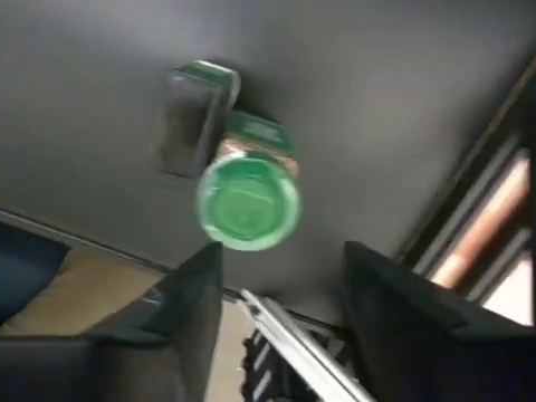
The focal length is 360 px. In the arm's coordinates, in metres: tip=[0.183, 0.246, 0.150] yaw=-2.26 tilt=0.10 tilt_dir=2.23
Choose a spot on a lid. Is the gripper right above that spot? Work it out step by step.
Lid: pixel (248, 195)
Spot straight below the gripper: (285, 192)
Error right in the picture ≈ -0.016 m
Error up in the picture ≈ -0.001 m
Picture right, in the arm's axes = (cos(yaw), sin(yaw)) = (cos(-2.26), sin(-2.26)) = (-0.636, -0.772)
Picture up, in the arm's axes = (-sin(yaw), cos(yaw)) = (0.772, -0.636)
Move = error right × picture right + error up × picture up = -0.016 × (-0.636, -0.772) + (-0.001) × (0.772, -0.636) = (0.009, 0.013) m
Goal = tip + move = (0.183, 0.246) + (0.009, 0.013) = (0.192, 0.259) m
Distance to move = √(0.009² + 0.013²) = 0.016 m
Lined up (within 0.02 m)? 0.016 < 0.02, so yes
